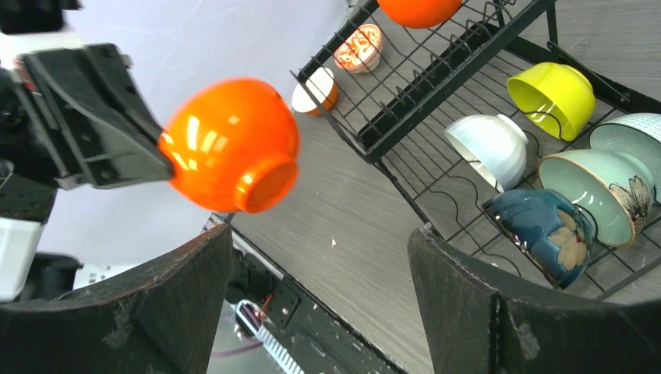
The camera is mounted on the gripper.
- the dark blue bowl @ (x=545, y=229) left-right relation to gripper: right
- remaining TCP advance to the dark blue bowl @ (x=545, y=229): 10.1 cm
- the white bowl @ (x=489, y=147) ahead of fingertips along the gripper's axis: 21.9 cm
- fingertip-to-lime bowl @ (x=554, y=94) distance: 38.4 cm
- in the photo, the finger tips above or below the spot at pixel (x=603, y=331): above
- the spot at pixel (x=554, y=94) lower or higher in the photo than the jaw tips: higher
